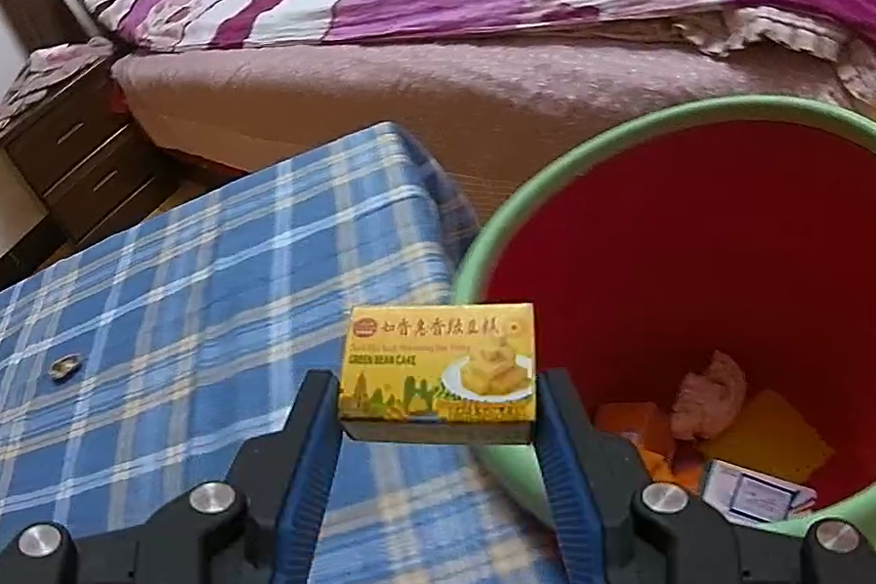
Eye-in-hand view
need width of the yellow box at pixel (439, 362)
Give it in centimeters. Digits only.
3.9
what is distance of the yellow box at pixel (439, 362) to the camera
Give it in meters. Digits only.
0.117
